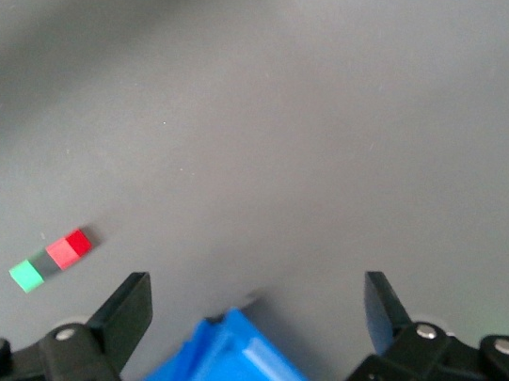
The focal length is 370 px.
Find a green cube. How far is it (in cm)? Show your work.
Pixel: (23, 273)
Edges: (17, 265), (36, 287)
Span in pixels = √((36 − 17)² + (287 − 265)²) = 29 px
Physical span ≈ 4.5 cm
Distance from the camera = focal length × physical span ÷ span in pixels = 370 × 4.5 ÷ 29 = 57.4 cm
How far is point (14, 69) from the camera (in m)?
0.495
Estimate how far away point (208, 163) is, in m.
0.523
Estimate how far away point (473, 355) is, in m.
0.099
